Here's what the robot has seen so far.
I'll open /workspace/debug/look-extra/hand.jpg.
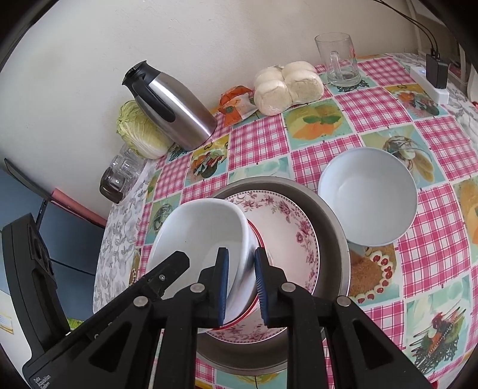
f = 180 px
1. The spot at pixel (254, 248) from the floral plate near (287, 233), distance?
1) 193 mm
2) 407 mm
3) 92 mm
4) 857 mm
3
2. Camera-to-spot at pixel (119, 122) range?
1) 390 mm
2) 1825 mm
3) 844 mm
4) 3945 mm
1
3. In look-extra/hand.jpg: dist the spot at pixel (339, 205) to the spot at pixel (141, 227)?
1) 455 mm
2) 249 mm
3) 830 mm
1
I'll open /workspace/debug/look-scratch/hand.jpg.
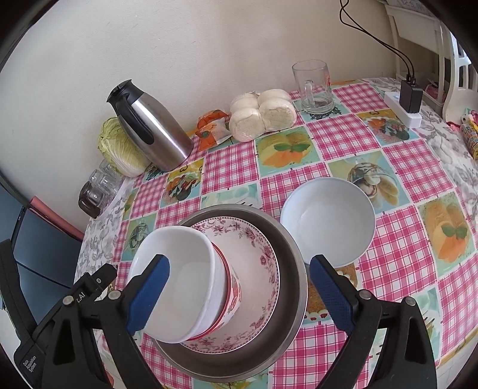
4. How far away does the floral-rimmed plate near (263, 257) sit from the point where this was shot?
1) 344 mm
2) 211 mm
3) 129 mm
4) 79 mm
2
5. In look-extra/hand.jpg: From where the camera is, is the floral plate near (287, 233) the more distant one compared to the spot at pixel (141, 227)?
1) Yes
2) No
2
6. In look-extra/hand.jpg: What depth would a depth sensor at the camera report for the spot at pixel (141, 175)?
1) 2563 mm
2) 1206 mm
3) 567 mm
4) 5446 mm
3
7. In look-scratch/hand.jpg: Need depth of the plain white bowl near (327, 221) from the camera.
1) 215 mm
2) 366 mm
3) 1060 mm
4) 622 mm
1
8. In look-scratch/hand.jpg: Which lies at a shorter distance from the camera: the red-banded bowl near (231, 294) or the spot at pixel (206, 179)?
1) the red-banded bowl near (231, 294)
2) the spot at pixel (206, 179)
1
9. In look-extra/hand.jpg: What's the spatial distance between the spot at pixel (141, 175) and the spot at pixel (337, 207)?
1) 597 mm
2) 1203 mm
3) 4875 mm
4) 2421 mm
1
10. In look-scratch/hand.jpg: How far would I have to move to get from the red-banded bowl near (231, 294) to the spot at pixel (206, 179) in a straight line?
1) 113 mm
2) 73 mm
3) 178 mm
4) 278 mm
4
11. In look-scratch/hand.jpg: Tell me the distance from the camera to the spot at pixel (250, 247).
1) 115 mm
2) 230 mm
2
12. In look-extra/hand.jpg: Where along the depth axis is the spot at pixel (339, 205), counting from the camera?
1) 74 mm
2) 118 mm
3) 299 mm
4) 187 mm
4
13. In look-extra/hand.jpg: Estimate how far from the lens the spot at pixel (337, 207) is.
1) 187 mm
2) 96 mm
1
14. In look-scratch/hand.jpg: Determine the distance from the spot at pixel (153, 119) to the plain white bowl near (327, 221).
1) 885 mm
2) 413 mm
2
